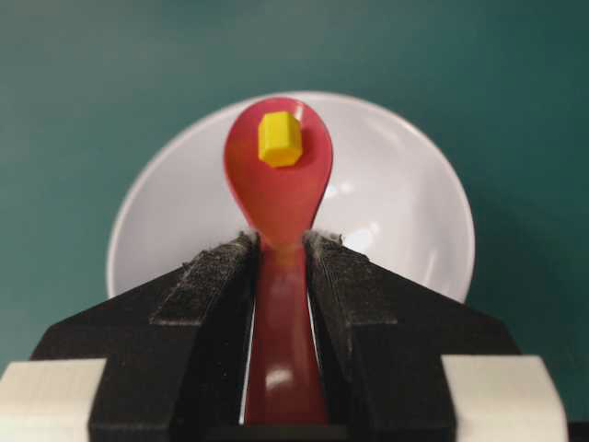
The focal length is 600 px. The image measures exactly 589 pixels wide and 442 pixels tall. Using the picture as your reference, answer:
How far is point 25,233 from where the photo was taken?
1.167 ft

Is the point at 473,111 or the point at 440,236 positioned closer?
the point at 440,236

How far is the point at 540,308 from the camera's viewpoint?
0.926 ft

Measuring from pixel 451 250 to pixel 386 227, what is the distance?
0.050 m

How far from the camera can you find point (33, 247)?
35.0cm

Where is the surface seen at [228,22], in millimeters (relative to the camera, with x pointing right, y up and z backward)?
(-43, 145, -418)

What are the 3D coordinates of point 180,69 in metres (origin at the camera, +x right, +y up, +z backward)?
(-0.074, 0.108, -0.402)

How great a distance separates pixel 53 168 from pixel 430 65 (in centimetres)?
24.3

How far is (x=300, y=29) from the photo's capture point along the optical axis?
15.81 inches

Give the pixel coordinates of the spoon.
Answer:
(277, 193)

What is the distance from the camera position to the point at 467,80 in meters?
0.357

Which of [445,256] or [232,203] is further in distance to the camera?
[232,203]

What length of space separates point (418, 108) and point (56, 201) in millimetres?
225

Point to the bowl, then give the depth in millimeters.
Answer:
(405,212), 279 millimeters

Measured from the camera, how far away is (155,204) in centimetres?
28.0

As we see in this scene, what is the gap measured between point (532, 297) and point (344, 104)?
128 mm

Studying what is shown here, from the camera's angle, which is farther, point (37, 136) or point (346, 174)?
point (37, 136)

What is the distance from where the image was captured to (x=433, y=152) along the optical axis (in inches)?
10.05

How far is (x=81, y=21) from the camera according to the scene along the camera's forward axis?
0.445 m
